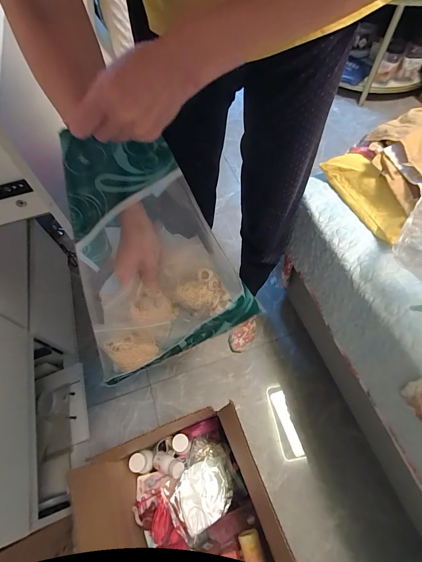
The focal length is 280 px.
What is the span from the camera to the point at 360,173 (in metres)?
0.566

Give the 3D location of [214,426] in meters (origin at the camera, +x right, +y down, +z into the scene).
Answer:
(0.010, 0.369, 0.718)

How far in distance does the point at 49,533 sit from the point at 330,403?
2.442 ft

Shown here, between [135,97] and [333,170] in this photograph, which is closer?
[135,97]

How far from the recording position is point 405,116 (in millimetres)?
578

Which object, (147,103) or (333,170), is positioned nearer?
(147,103)

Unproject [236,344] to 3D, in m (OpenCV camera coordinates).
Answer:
(0.082, 0.208, 0.930)

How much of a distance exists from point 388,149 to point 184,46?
1.489ft

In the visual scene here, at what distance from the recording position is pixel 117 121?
0.794 feet

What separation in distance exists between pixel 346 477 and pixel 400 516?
121 millimetres

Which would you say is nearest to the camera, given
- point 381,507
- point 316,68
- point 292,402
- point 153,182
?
point 153,182

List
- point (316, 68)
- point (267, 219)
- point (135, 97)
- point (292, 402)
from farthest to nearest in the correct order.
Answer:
point (292, 402), point (267, 219), point (316, 68), point (135, 97)

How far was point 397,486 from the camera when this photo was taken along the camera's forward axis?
644 millimetres

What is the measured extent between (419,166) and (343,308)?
0.282m

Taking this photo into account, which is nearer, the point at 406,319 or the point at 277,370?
the point at 406,319

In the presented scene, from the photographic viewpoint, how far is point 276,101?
0.430 m

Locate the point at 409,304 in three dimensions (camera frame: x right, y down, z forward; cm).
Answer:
(32.9, 3.9, 46.9)

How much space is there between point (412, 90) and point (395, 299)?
70.11 inches

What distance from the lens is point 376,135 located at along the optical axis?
0.574 metres

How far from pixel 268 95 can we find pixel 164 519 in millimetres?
851

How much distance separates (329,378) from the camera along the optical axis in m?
0.828

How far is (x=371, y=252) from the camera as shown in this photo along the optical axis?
0.526m

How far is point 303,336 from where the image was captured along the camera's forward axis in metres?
0.924
